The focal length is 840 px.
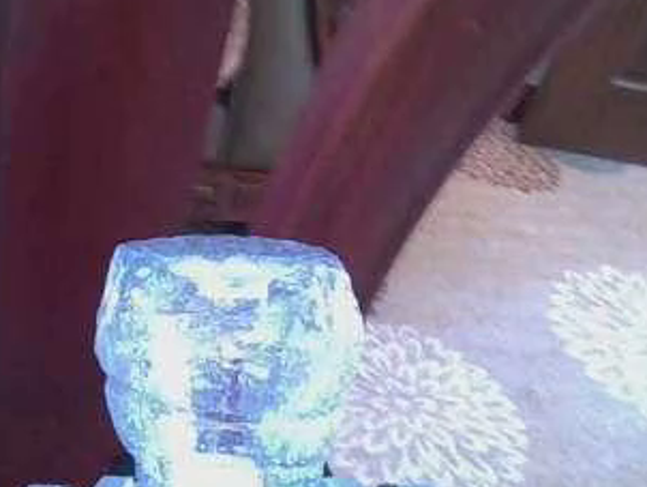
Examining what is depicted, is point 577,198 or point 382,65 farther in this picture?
point 577,198

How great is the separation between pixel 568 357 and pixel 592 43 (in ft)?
2.669

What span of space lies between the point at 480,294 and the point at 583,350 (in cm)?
16.5

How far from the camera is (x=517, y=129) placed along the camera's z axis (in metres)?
1.936

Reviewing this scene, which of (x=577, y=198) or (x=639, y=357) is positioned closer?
(x=639, y=357)

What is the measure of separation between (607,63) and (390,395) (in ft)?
3.501

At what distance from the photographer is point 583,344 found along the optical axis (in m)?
1.322

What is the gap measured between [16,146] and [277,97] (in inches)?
17.60

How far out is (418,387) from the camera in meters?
1.122

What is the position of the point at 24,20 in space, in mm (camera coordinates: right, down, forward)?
(-235, -177, 640)

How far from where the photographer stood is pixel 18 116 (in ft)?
2.246

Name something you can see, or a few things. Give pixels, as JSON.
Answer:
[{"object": "clear plastic bottle", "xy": [230, 380]}]

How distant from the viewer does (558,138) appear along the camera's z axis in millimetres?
1927

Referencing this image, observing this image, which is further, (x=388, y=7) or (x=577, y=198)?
(x=577, y=198)

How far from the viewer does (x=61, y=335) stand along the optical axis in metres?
0.826

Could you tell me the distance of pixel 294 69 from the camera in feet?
3.475

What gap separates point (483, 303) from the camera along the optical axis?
1.331 m

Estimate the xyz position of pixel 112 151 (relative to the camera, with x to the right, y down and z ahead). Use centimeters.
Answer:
(-18.8, -8.3, 73.4)
